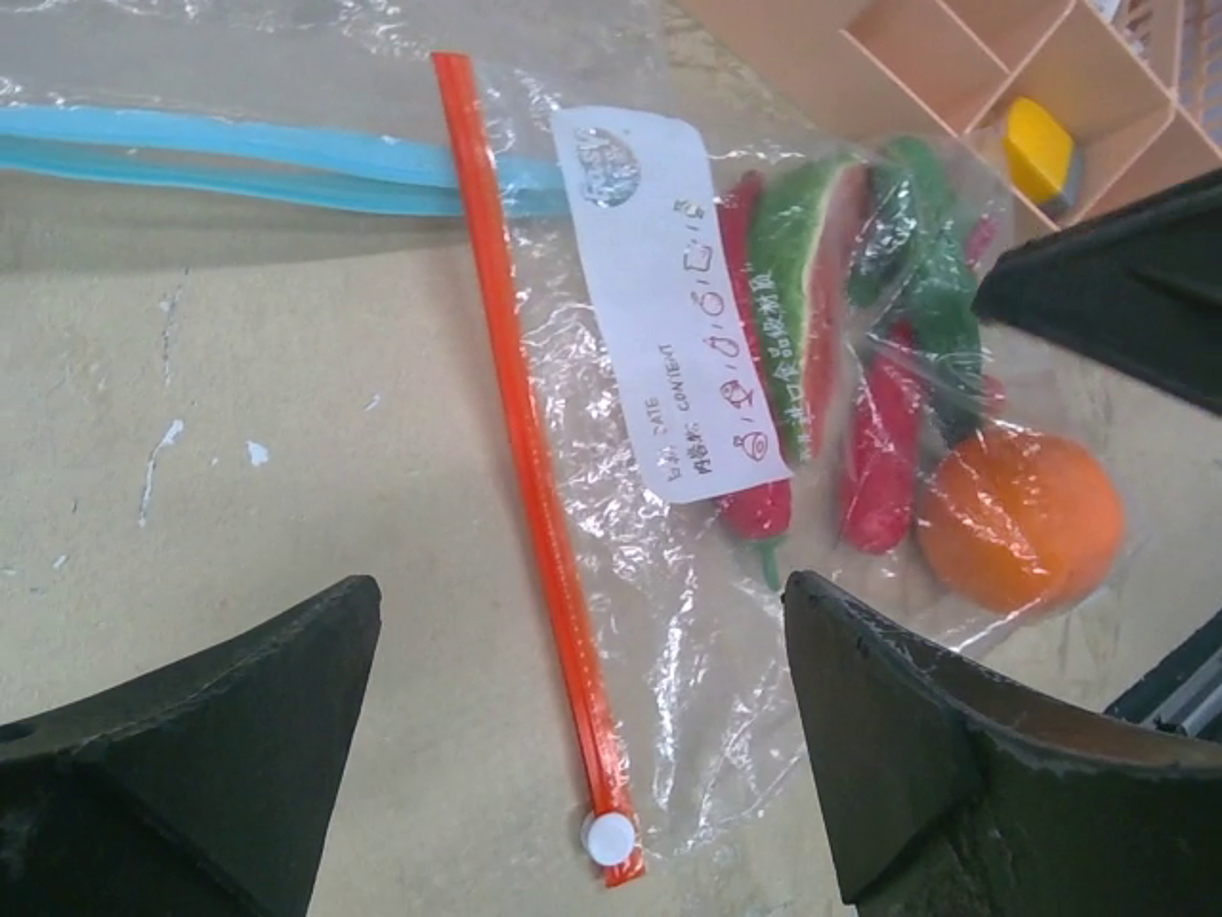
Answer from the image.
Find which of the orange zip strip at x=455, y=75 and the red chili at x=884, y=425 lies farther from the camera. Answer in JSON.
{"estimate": "red chili"}
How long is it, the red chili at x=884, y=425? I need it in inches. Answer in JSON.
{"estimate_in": 3.9}
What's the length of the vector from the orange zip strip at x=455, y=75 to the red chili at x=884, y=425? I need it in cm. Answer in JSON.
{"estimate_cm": 20.6}
